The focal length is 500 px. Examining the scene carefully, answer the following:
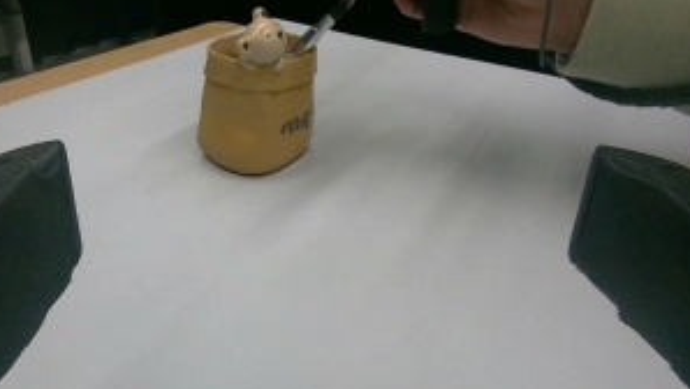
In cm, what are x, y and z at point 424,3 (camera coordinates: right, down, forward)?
(5.4, -13.1, 34.8)

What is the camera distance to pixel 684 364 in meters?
0.076

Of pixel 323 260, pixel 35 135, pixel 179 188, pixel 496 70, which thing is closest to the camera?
pixel 323 260

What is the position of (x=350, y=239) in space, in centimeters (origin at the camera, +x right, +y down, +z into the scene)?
(0.3, 2.6, 29.4)

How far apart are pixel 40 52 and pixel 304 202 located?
87.53 inches

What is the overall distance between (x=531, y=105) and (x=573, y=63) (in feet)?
0.626

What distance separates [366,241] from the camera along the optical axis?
0.967 feet

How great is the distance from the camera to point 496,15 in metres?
0.345

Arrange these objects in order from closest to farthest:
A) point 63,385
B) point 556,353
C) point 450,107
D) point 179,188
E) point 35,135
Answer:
1. point 63,385
2. point 556,353
3. point 179,188
4. point 35,135
5. point 450,107

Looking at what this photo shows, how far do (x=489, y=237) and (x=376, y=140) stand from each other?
135 mm

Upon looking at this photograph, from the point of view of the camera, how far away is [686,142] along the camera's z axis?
18.65 inches

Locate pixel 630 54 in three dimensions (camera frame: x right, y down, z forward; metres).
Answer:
(0.170, -0.084, 0.317)

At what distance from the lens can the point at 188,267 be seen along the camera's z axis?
0.258 m

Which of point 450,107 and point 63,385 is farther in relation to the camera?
point 450,107

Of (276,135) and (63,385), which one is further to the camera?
(276,135)

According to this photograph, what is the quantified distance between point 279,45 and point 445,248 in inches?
6.02

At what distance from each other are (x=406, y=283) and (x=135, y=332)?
5.34 inches

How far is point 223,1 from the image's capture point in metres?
1.317

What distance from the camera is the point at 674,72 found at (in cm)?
31.9

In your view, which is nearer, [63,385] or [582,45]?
[63,385]

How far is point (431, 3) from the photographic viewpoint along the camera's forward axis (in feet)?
1.130

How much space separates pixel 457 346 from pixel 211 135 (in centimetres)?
20.2

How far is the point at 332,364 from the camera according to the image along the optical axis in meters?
0.218
